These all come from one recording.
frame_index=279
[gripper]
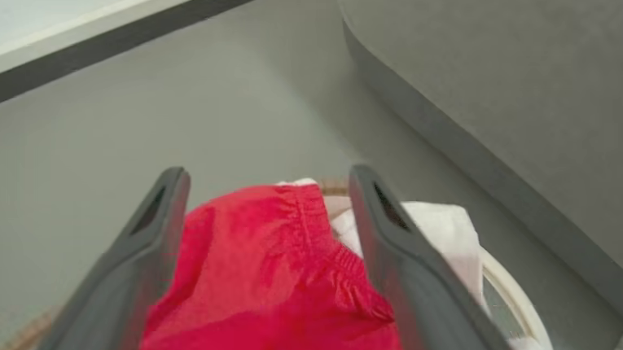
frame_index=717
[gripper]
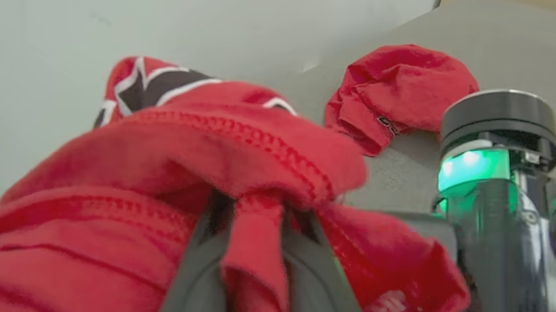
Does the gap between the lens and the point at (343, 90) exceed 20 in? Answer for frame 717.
Yes

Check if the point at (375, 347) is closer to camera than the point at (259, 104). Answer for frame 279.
Yes

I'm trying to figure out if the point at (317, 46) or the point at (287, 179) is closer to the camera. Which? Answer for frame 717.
The point at (287, 179), I think.

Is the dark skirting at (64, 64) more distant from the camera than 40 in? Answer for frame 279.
No

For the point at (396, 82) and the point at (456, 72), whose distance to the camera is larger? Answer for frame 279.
The point at (396, 82) lies farther out.

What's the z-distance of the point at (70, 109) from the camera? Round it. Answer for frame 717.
Approximately 25 in.

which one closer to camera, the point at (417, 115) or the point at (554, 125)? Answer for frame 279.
Going with the point at (554, 125).

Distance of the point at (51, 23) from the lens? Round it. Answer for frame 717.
Close to 22 in.

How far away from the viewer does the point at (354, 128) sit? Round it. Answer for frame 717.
The depth is 21 in.

